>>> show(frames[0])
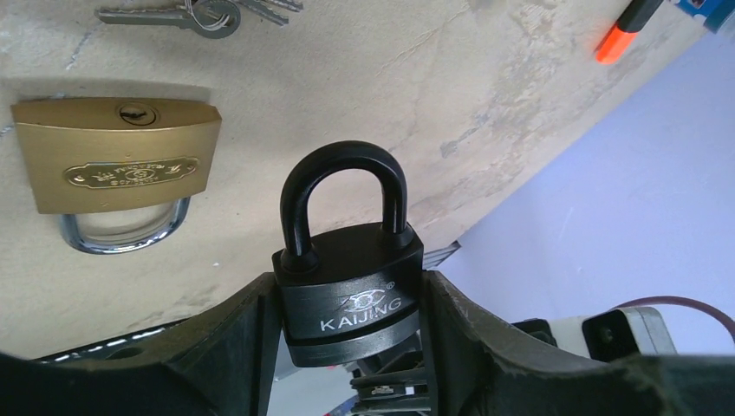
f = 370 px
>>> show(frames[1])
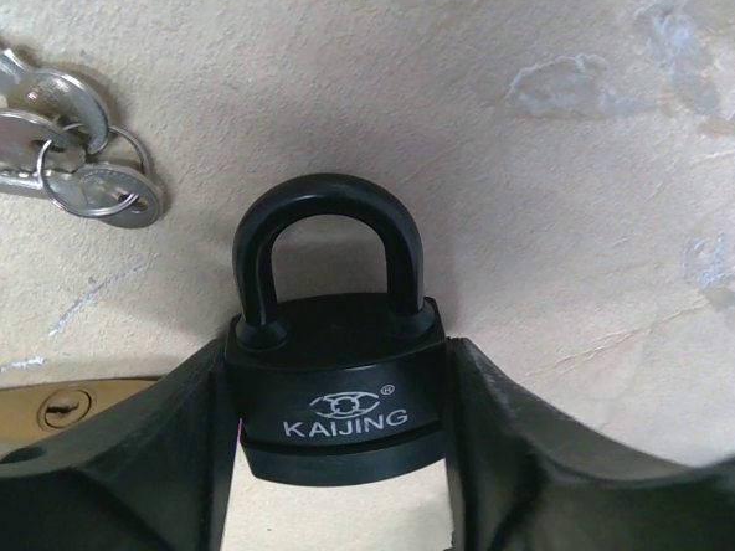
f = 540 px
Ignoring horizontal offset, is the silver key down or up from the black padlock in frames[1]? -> up
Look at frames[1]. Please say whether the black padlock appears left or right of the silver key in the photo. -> right
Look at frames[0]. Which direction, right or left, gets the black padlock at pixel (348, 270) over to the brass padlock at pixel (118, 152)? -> left
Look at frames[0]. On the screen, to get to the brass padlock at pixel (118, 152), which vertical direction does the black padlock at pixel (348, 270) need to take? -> up
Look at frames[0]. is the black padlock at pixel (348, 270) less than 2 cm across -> no
